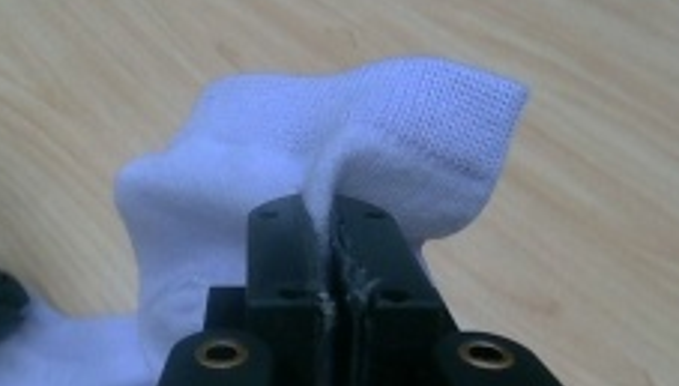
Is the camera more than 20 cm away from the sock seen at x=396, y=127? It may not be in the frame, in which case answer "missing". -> nope
